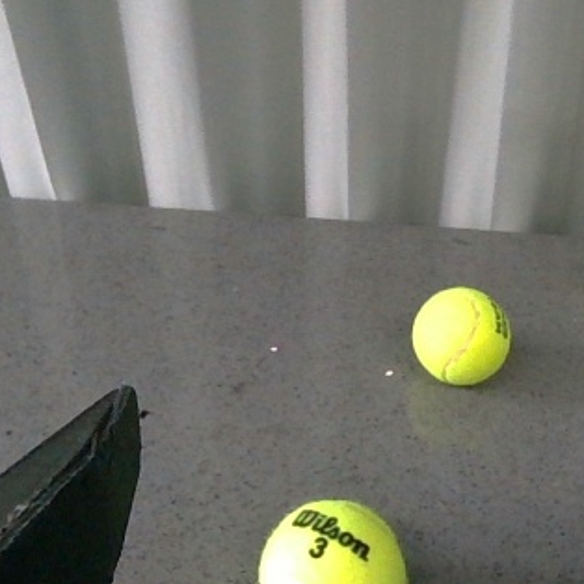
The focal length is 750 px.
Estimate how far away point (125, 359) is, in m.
0.53
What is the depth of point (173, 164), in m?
0.70
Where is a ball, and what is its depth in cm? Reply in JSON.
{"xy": [330, 568], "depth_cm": 32.5}
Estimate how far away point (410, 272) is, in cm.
64.5
